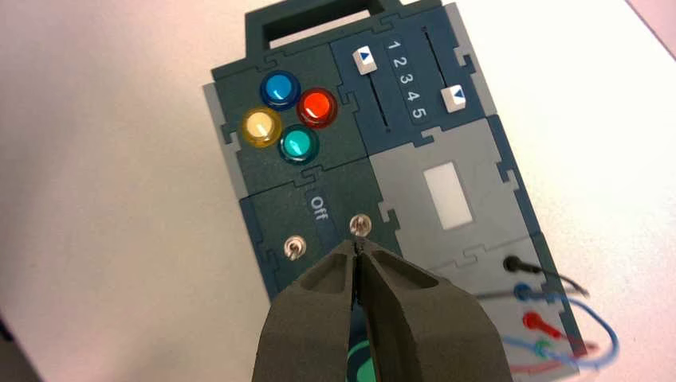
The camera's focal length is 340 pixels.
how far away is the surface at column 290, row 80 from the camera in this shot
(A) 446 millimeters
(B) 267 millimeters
(B)

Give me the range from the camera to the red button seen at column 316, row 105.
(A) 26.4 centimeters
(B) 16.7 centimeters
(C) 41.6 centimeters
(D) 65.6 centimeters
(A)

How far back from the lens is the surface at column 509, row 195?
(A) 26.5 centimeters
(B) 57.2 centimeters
(A)

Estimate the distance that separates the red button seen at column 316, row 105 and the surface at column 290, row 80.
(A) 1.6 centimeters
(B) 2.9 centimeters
(B)

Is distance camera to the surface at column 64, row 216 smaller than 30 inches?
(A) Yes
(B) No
(A)

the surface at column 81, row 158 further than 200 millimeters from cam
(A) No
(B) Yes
(B)

